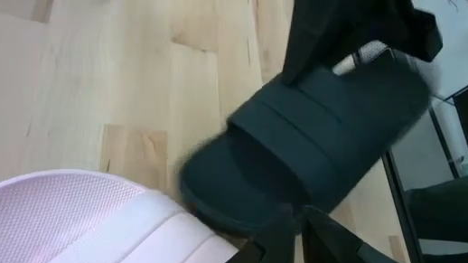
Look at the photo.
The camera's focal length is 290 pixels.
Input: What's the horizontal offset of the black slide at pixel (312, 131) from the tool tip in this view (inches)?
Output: right: 0.6 in
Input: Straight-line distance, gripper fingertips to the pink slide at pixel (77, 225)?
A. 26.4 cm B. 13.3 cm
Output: B
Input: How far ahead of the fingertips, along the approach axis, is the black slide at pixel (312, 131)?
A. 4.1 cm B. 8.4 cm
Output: B
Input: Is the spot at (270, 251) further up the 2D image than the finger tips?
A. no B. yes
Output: A
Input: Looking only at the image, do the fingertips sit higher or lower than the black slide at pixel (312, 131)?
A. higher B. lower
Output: B
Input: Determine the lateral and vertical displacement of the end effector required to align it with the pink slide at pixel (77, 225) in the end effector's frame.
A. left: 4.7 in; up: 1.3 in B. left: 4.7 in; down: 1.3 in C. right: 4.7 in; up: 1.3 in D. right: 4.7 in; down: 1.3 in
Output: B
